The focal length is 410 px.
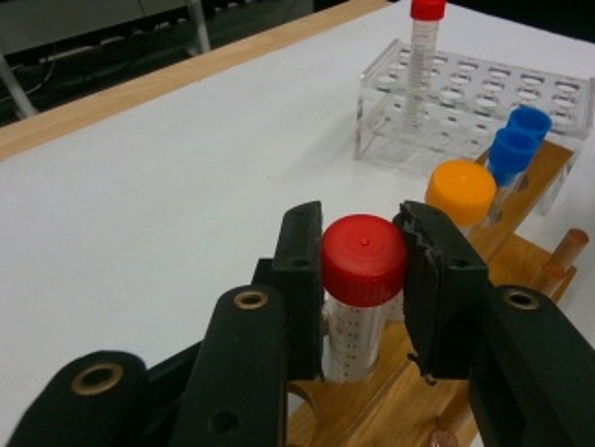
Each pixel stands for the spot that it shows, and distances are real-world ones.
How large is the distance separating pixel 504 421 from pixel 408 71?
0.279 metres

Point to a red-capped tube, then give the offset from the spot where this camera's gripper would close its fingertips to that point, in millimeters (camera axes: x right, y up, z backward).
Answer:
(361,261), offset (-3, -1, 24)

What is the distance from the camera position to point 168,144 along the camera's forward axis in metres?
0.368

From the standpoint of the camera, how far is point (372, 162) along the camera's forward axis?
336 millimetres

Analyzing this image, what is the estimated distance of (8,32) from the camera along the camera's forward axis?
1.406 m

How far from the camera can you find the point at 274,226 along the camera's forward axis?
0.291 metres

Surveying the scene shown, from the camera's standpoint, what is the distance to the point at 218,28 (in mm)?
2164

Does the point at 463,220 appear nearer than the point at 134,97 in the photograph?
Yes

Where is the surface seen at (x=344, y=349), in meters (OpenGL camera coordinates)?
(0.013, -0.034, -0.109)

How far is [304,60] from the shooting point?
0.478 meters

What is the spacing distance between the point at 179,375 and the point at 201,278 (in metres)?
0.197

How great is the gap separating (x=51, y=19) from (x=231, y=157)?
59.54 inches

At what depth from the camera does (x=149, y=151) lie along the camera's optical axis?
362mm

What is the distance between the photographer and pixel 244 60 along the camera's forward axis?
0.523 m

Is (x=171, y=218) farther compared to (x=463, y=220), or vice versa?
(x=171, y=218)

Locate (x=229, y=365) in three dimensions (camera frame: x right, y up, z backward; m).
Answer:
(-0.009, -0.019, -0.056)

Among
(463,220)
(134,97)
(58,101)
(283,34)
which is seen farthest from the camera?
(58,101)

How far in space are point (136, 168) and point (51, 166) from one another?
7.3 centimetres
